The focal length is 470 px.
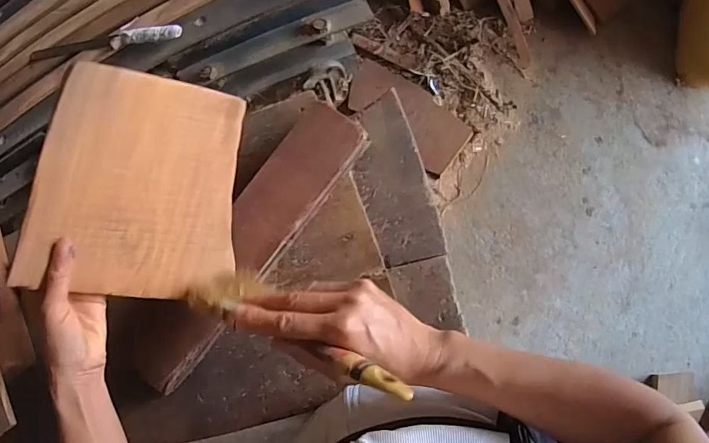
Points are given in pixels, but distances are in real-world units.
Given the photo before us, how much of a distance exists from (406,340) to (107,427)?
0.847 feet

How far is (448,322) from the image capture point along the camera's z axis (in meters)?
0.50

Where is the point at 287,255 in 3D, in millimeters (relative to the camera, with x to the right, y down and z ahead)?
(-73, 37, 511)

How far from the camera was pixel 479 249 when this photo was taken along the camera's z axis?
52.07 inches

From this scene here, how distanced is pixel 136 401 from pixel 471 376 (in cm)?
38.9

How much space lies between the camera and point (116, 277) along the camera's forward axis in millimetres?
363

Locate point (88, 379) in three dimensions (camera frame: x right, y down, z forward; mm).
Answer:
(-217, 128, 329)

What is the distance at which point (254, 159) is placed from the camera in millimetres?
537

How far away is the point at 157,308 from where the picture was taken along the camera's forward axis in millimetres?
483

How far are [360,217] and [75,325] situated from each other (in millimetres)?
312

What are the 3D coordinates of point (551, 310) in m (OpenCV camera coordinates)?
(0.581, 0.233, 1.276)

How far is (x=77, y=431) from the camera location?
30.4 cm

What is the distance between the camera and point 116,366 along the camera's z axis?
19.21 inches

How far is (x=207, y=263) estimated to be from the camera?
427 mm

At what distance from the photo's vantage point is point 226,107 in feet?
1.37

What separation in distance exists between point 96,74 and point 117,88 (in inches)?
0.89
